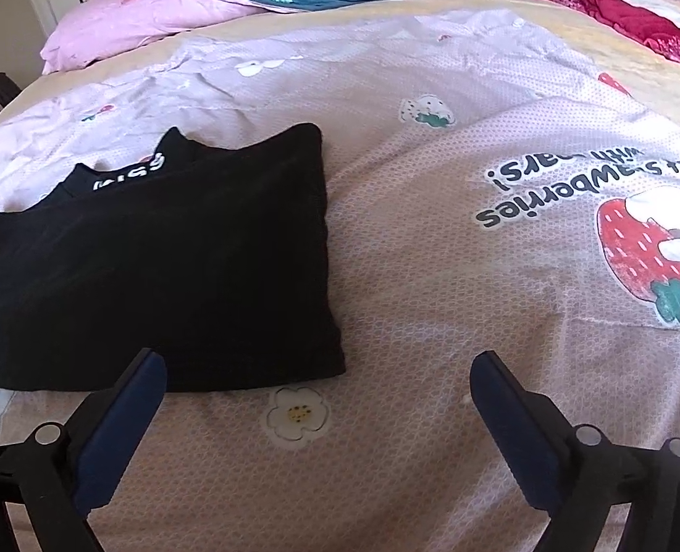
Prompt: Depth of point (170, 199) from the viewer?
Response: Around 29.2 centimetres.

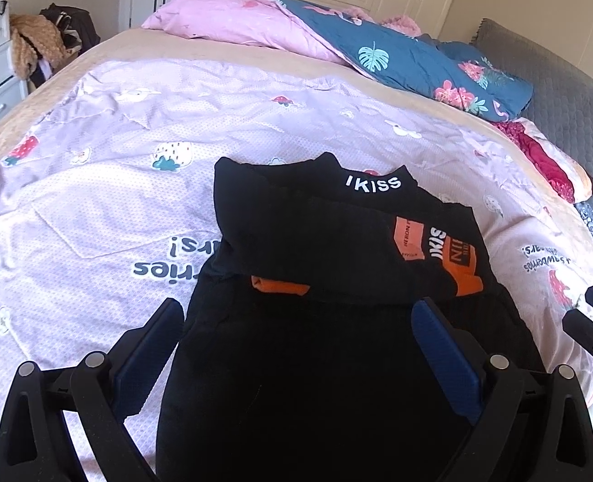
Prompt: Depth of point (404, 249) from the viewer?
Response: Around 33.1 centimetres.

